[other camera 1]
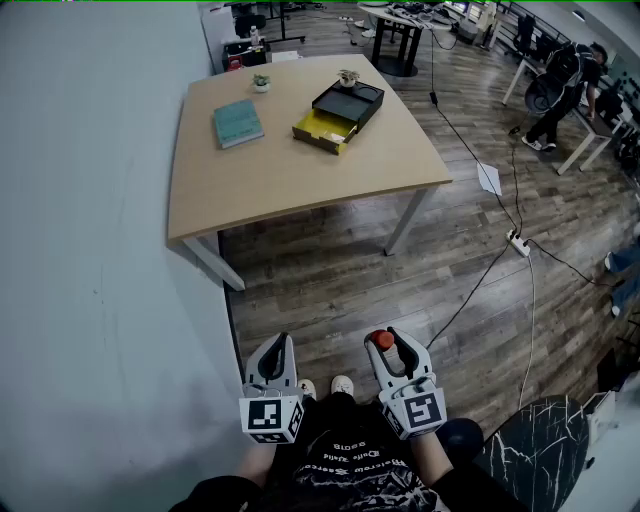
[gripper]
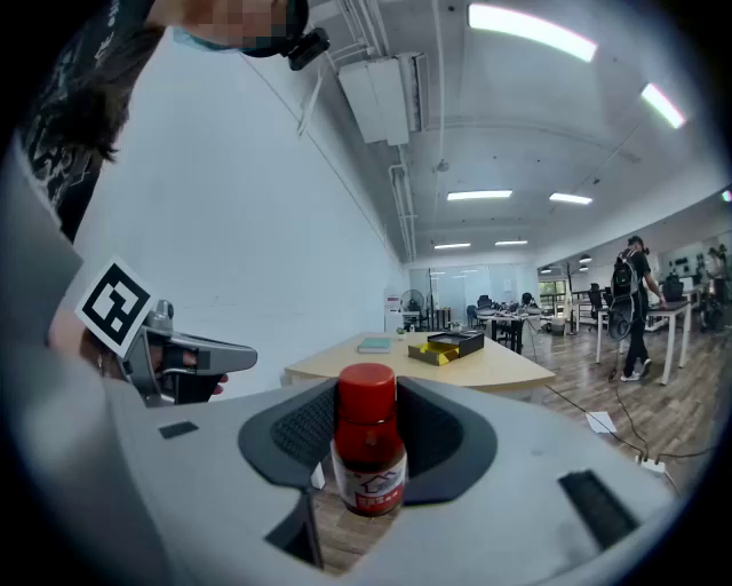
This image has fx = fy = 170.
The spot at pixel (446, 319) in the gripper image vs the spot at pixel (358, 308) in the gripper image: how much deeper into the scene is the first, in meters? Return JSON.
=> {"answer_m": 3.81}
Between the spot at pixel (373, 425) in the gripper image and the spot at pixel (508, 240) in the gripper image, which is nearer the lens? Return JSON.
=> {"answer": "spot at pixel (373, 425) in the gripper image"}
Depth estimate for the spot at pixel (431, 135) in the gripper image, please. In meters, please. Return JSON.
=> {"answer_m": 2.17}
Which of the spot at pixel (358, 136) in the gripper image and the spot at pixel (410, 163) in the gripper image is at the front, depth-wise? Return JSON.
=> {"answer": "spot at pixel (358, 136) in the gripper image"}
